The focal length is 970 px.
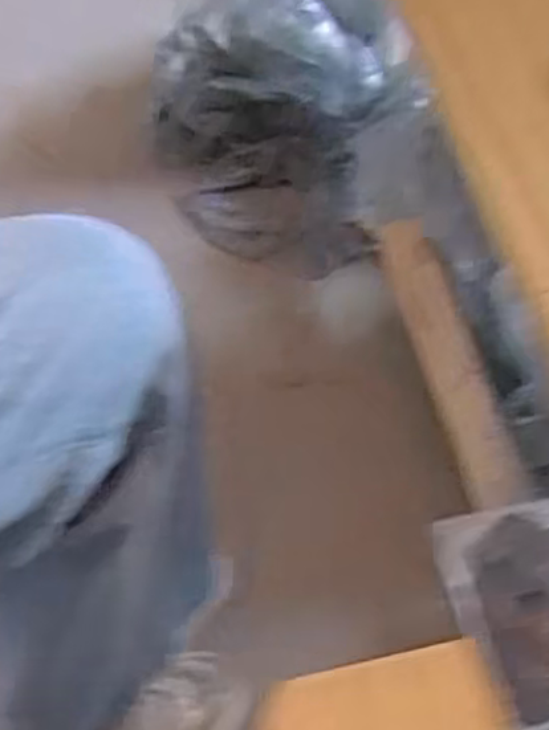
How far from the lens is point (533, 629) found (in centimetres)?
37.8

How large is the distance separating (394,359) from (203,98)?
1.384ft

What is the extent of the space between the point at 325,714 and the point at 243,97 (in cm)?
97.3

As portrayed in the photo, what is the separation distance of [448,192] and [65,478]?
1.700ft

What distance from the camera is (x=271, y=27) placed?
1.18 meters

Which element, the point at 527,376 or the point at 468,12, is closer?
the point at 468,12

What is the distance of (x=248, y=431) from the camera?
104.5cm

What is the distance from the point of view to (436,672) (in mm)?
368

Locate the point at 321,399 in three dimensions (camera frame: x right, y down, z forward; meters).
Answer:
(0.052, 0.038, 1.054)

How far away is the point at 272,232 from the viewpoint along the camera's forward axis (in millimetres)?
1191

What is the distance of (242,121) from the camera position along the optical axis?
1235 mm

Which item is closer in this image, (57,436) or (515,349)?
(57,436)

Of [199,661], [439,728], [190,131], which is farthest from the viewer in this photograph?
[190,131]

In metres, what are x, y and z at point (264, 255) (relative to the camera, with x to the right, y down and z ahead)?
(-0.011, -0.131, 1.176)

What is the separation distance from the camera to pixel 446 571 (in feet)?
1.31

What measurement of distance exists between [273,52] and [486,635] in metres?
0.94

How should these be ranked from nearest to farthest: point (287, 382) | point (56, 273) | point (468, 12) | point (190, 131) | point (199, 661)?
point (56, 273) < point (468, 12) < point (199, 661) < point (287, 382) < point (190, 131)

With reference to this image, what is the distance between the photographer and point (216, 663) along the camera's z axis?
33.64 inches

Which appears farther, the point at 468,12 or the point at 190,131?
the point at 190,131

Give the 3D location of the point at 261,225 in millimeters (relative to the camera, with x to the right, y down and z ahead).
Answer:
(-14, -168, 1197)

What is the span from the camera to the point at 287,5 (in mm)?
1180

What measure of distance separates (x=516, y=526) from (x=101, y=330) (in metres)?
0.22

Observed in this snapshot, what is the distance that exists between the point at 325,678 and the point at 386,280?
755mm
